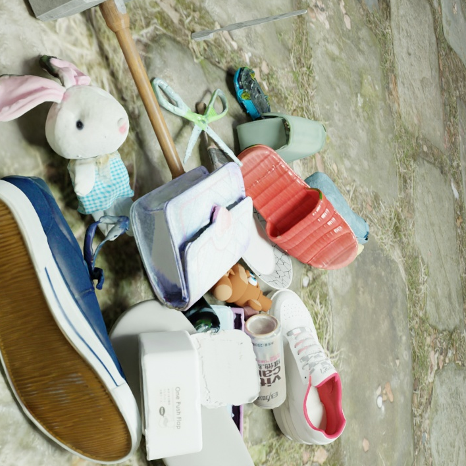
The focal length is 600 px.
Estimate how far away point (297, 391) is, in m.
0.982
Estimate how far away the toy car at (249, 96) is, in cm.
95.4
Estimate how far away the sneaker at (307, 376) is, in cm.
89.9
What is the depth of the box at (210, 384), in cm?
61.6
